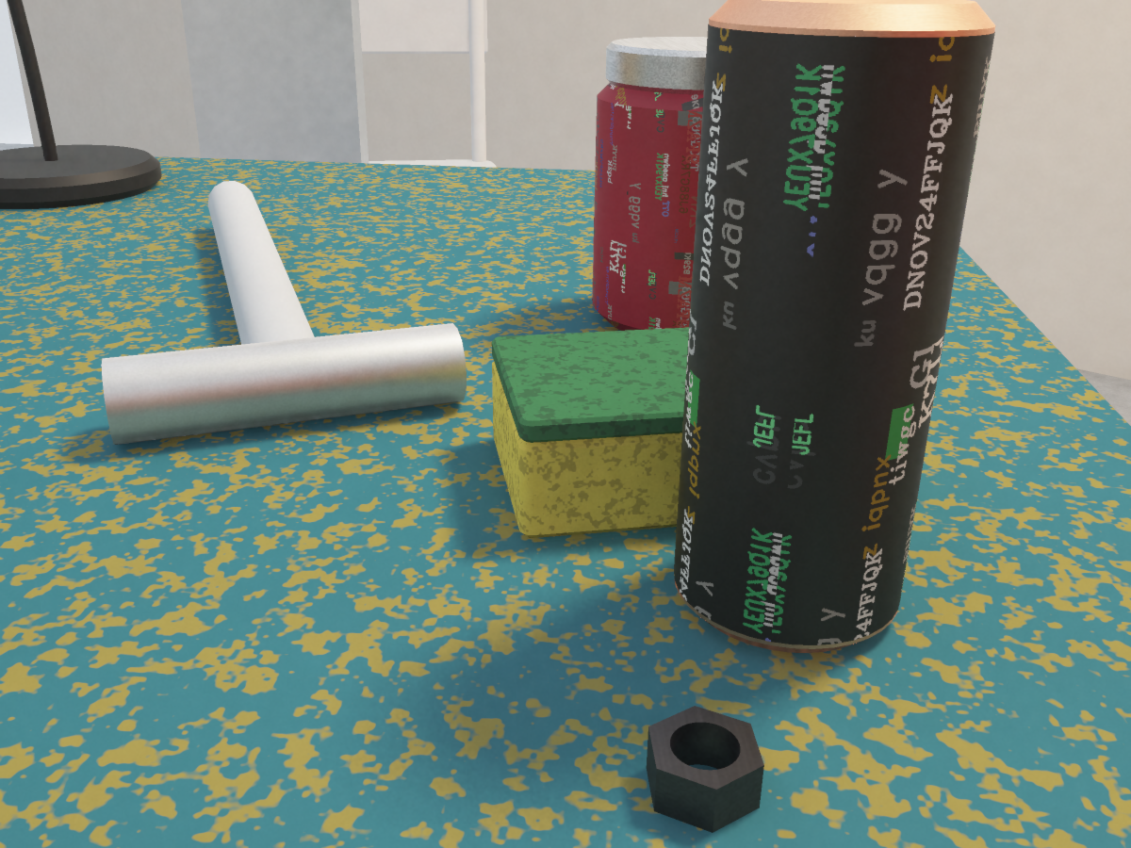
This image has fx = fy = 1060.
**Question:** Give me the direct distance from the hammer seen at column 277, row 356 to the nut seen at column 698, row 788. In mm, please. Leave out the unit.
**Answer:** 205

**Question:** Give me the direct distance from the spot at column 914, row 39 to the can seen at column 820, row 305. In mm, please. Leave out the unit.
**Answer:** 48

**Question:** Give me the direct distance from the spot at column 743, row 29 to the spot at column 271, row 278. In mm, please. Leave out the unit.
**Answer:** 262

